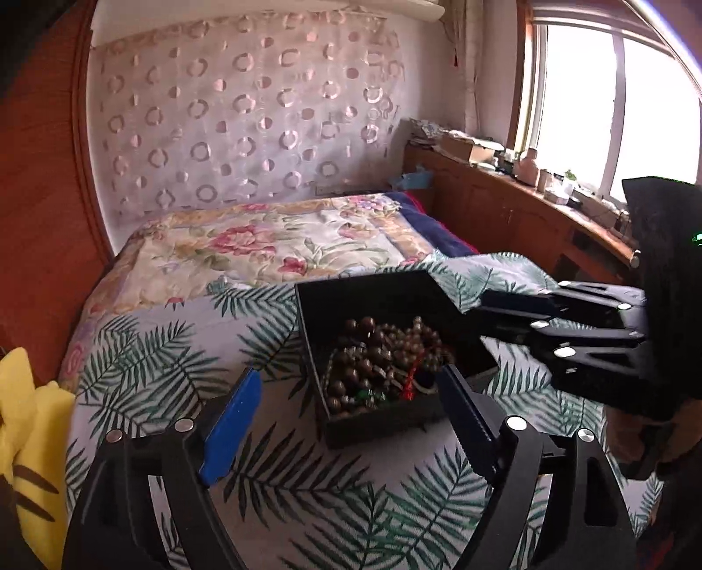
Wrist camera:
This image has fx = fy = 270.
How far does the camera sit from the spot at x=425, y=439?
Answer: ~18.2 centimeters
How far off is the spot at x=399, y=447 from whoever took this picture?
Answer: ~17.7 centimeters
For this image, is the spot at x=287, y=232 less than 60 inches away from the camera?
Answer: yes
